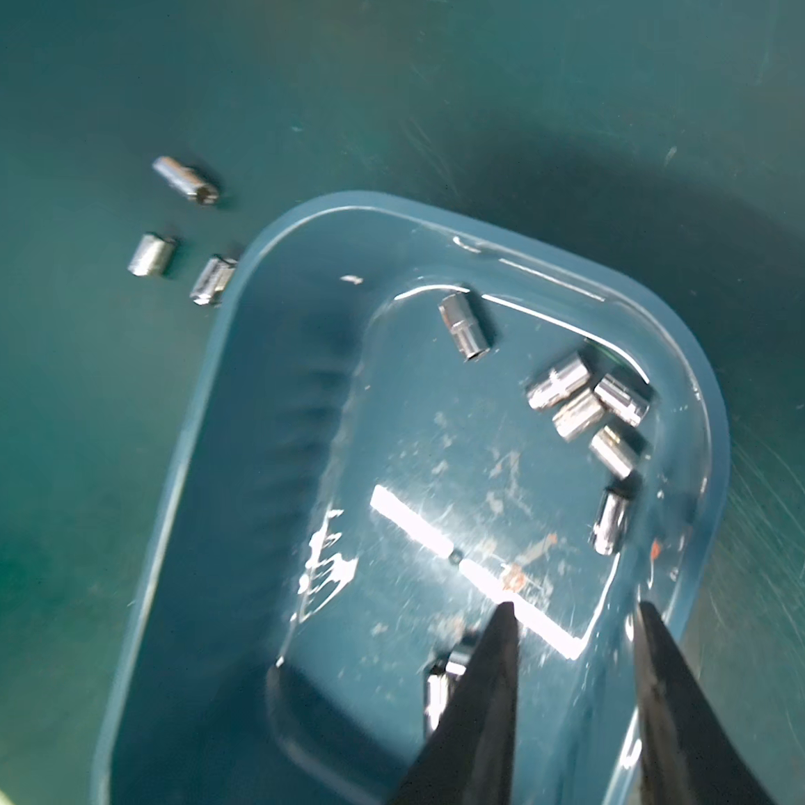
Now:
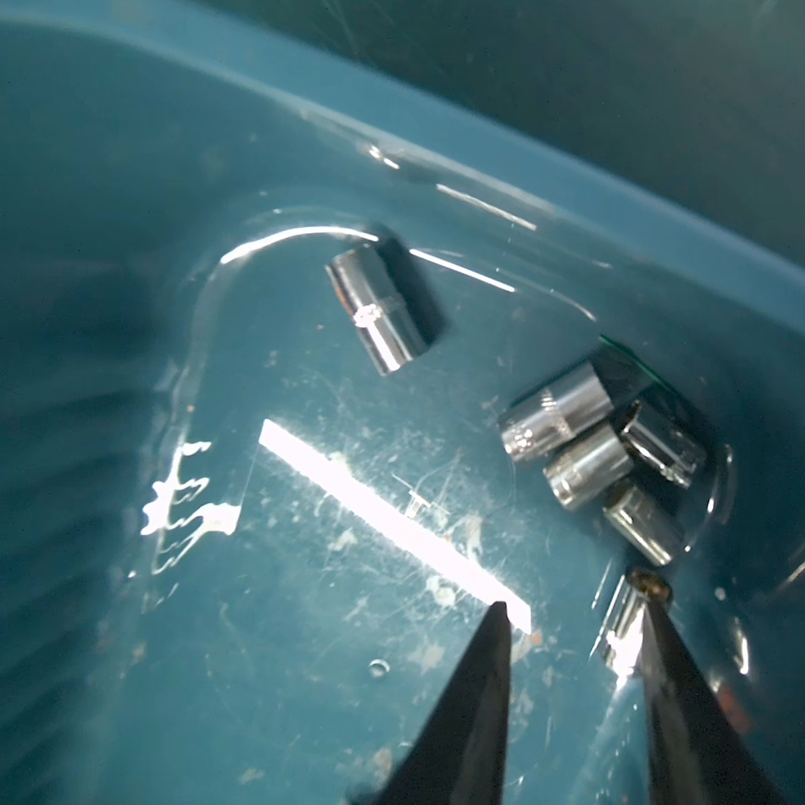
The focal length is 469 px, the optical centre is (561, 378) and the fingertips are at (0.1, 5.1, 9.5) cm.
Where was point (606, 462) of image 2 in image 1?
[587, 411]
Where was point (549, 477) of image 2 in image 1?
[556, 423]
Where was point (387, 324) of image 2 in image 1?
[468, 334]
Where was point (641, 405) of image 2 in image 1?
[607, 375]
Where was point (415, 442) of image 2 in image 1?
[481, 405]
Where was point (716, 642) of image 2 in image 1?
[657, 526]
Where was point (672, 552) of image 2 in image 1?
[631, 466]
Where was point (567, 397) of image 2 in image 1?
[562, 373]
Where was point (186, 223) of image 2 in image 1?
[375, 285]
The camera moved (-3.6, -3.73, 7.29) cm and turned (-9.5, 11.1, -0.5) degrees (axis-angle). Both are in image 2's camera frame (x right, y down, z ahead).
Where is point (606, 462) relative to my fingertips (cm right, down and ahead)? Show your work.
In image 1: (587, 411)
Lens distortion: small
Corrected for the turn = (587, 411) rotated by (9.5, -11.1, 0.5) degrees = (495, 333)
Disparity in y = 333 - 462 = -129 px
Pixels from centre = 333 - 378 = -45 px
Depth = (focal length * move down - pixels from centre * move ahead) / disparity = (469 * (-3.73) - (-45) * 7.29) / (-129) = (-1749.37 - (-328.05)) / (-129) = -1421.32 / (-129) = 11.0 cm
Right of the camera: about 1.0 cm
Down from the camera: about 1.8 cm
Offset = (right, down, depth) - fingertips = (1.0, 1.8, 11.0) - (0.1, 5.1, 9.5) = (0.9, -3.3, 1.5) cm
Would the fingertips close on that exact spot? no
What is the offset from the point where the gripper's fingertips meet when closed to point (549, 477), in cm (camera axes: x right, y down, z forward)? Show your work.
In image 1: (556, 423)
Lens distortion: small
Corrected for the turn = (556, 423) rotated by (9.5, -11.1, 0.5) degrees = (464, 344)
Disparity in y = 344 - 477 = -133 px
Pixels from centre = 344 - 378 = -34 px
Depth = (focal length * move down - pixels from centre * move ahead) / disparity = (469 * (-3.73) - (-34) * 7.29) / (-133) = (-1749.37 - (-247.86)) / (-133) = -1501.51 / (-133) = 11.3 cm
Right of the camera: about -0.3 cm
Down from the camera: about 2.2 cm
Offset = (right, down, depth) - fingertips = (-0.3, 2.2, 11.3) - (0.1, 5.1, 9.5) = (-0.4, -2.9, 1.8) cm
Would the fingertips close on that exact spot? no
